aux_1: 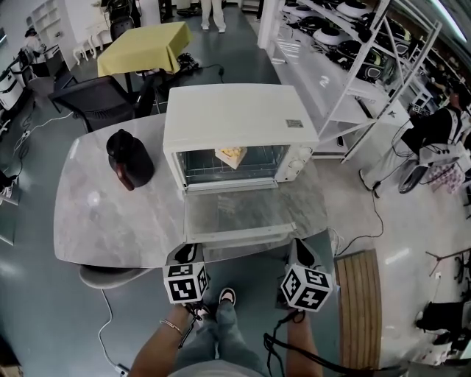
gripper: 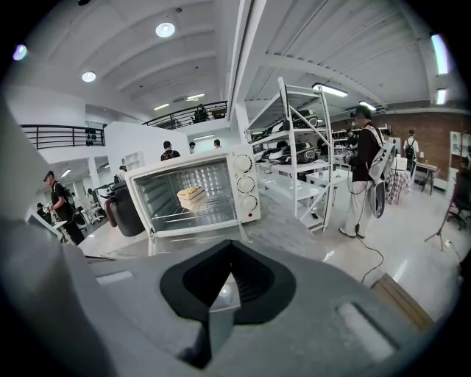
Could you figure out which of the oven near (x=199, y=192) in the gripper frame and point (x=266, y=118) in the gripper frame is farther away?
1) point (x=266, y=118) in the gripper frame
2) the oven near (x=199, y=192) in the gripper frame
1
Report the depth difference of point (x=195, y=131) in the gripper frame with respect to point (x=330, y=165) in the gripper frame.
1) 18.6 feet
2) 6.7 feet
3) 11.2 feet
3
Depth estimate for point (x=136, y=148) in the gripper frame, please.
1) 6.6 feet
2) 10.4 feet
2
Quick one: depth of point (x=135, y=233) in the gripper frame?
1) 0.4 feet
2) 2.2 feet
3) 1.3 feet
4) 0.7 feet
3
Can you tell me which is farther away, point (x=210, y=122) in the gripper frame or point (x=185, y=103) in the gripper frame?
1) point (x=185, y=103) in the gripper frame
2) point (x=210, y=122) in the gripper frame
1
